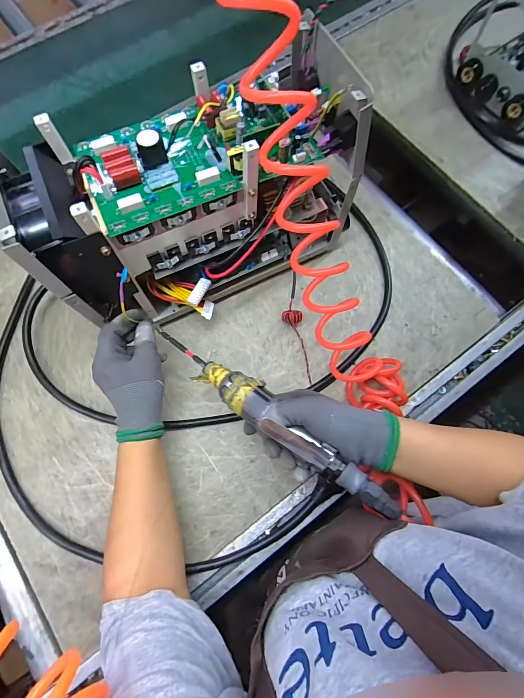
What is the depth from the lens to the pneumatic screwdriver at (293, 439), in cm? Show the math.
Edge pixels: (157, 329), (399, 518)
True size across the line of sight ~ 32.9 cm
Apparent size = sqrt((399 - 157)**2 + (518 - 329)**2) = 307 px
Focal length ~ 350 px
Depth = focal length * true size / apparent size = 350 * 32.9 / 307 = 37.5 cm
